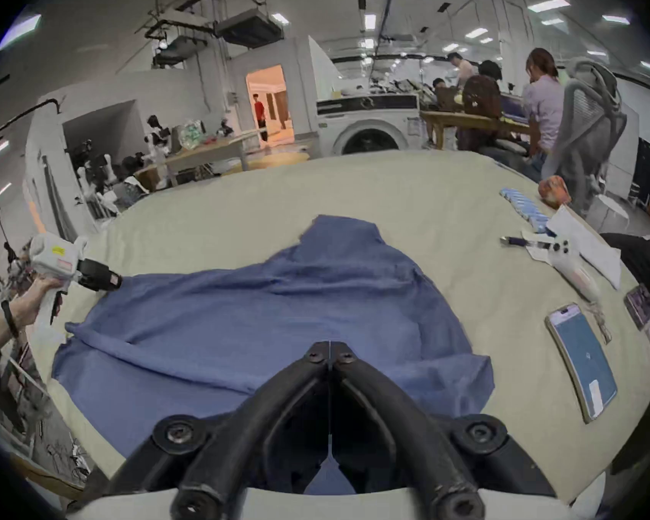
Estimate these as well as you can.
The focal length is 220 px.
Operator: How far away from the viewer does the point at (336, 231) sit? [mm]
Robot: 333 millimeters
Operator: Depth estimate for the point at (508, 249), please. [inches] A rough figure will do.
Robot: 10 inches
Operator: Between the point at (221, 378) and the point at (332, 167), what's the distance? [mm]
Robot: 741 millimeters
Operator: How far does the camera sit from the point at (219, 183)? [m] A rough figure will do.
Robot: 0.88 meters
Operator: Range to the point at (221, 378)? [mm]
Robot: 184 millimeters
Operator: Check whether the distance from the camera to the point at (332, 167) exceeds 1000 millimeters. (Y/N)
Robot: N
